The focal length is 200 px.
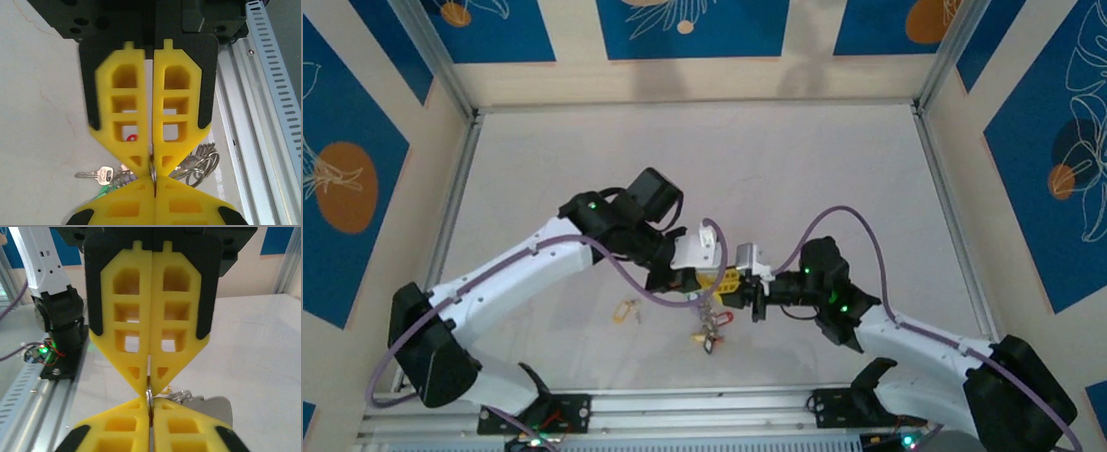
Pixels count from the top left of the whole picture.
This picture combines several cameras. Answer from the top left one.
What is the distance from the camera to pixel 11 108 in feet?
0.97

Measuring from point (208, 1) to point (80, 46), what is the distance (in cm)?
6.1

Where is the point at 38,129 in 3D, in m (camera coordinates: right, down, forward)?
(-0.162, 0.024, 0.291)

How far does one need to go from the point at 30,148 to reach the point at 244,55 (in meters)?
0.36

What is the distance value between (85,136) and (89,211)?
238 millimetres

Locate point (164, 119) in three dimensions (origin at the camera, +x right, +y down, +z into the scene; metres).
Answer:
(0.006, 0.003, 0.087)

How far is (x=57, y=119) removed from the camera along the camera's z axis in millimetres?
295

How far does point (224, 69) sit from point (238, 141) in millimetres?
118

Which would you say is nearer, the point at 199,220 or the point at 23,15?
the point at 199,220

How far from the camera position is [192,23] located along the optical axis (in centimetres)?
7.9

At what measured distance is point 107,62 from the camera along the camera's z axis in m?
0.08

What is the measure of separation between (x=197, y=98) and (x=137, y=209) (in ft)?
0.16

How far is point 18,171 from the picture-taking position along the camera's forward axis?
0.28 m

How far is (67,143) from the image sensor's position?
28.6 centimetres

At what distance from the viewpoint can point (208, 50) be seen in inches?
3.19

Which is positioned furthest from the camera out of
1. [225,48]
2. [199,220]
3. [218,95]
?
[225,48]

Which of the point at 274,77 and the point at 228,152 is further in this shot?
the point at 274,77

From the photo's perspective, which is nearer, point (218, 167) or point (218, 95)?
point (218, 167)

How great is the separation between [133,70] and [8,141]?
284 mm

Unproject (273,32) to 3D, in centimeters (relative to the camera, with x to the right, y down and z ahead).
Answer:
(21.5, -14.0, 34.3)

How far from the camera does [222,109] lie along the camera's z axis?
0.30 metres

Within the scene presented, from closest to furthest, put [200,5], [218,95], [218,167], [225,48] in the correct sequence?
[200,5]
[218,167]
[218,95]
[225,48]

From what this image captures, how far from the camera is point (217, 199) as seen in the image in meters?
0.07
